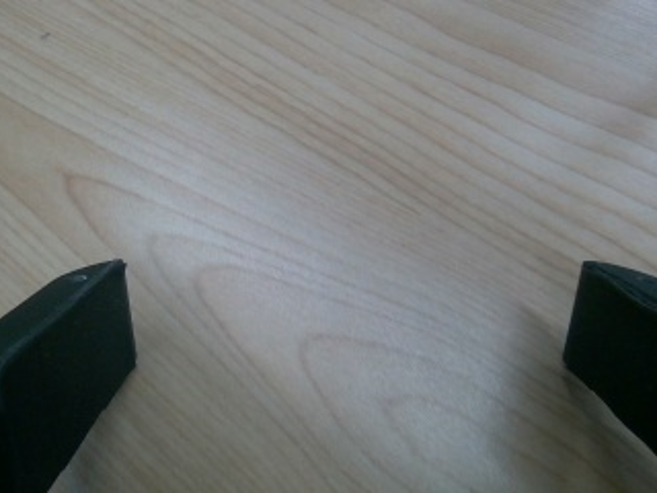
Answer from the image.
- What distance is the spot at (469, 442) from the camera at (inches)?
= 3.5
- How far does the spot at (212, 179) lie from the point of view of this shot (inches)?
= 4.6
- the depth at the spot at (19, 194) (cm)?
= 11.1
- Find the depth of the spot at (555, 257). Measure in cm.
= 11.1
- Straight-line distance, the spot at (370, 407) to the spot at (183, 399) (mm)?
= 39
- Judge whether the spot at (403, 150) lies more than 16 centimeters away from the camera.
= no
